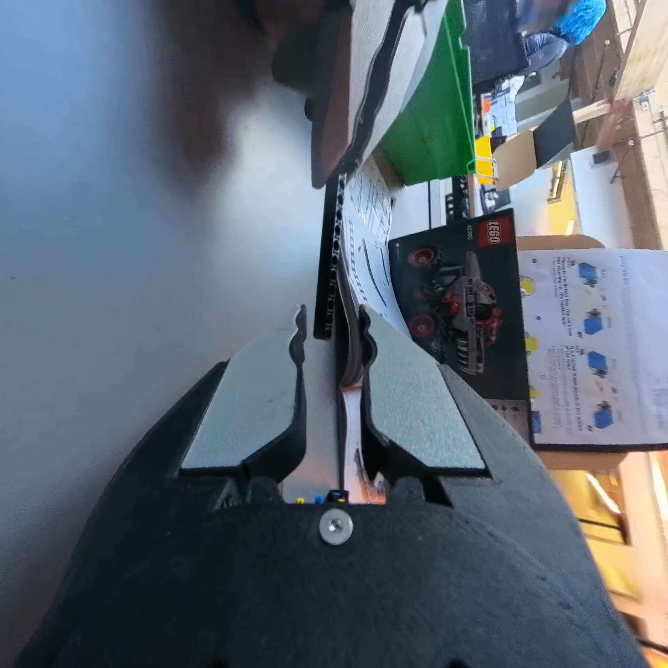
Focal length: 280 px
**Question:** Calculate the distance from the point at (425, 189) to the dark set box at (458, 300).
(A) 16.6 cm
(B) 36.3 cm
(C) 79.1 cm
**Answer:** B

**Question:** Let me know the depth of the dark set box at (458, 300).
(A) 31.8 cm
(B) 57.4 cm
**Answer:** A

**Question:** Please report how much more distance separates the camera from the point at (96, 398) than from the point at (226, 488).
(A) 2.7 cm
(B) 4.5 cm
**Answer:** B

